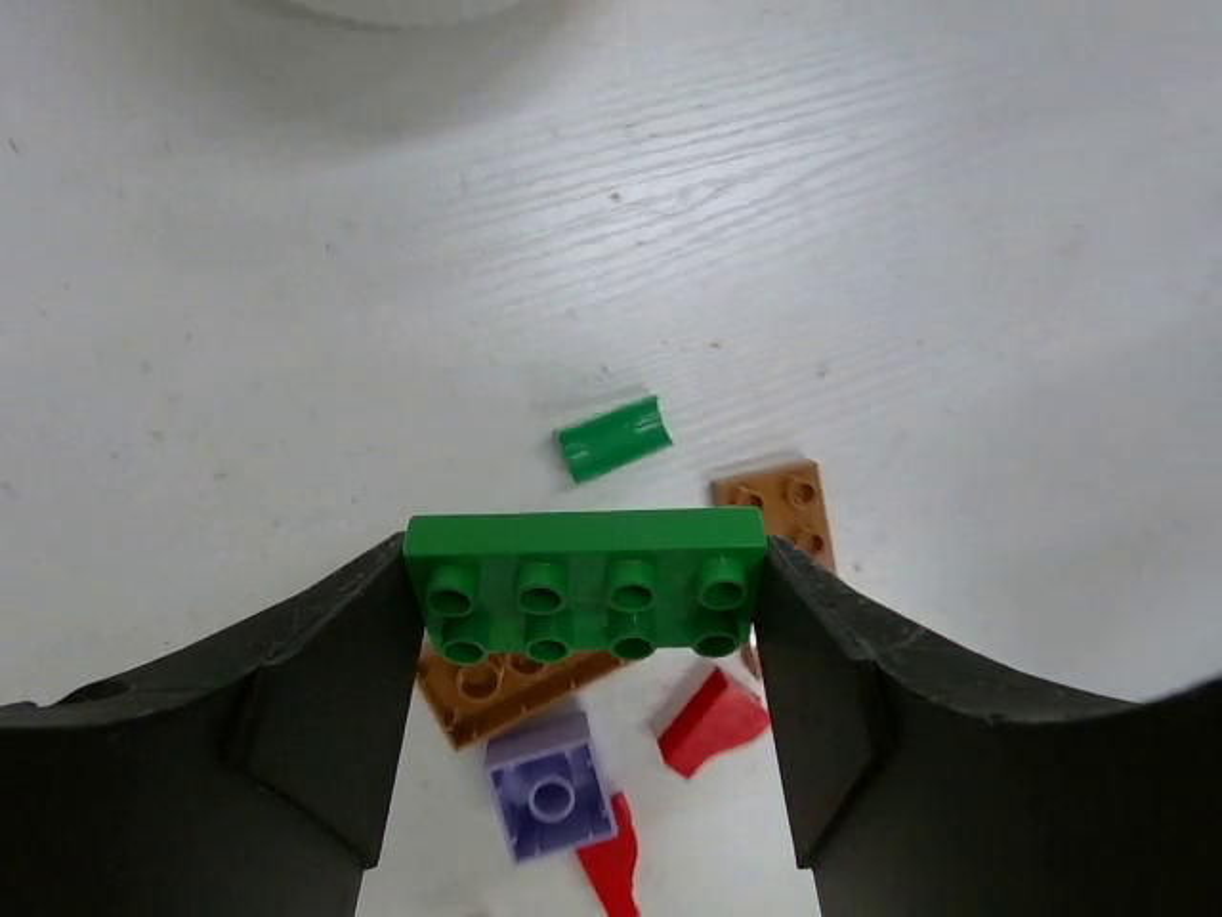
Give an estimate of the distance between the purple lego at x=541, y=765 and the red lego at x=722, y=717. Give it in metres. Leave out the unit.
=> 0.06
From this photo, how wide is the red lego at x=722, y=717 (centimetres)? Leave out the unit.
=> 2
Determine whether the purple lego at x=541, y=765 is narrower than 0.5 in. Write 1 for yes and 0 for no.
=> 0
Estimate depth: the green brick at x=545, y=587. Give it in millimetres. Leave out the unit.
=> 135
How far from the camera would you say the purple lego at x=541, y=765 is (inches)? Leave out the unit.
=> 8
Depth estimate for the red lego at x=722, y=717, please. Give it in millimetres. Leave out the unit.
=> 225
